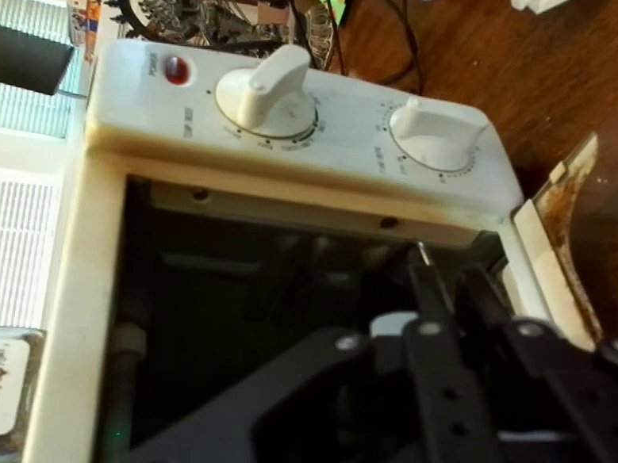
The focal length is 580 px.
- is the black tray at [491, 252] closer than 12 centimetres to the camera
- No
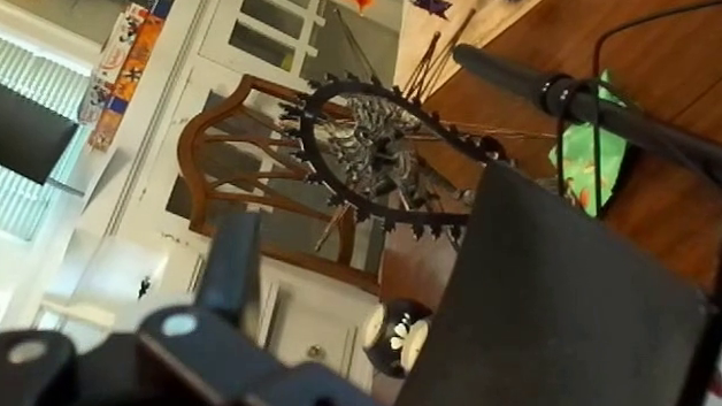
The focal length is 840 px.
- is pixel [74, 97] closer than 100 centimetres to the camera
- No
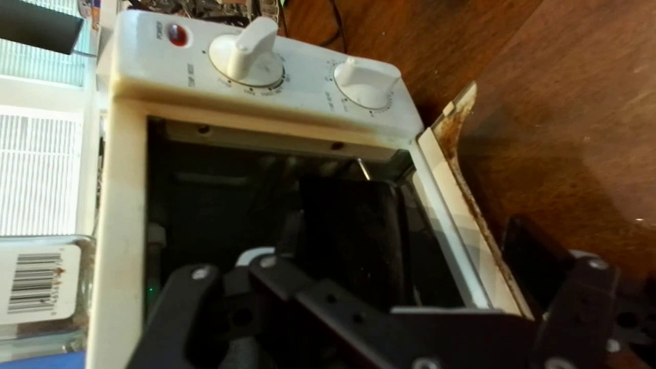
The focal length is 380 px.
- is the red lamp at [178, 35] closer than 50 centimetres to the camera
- Yes
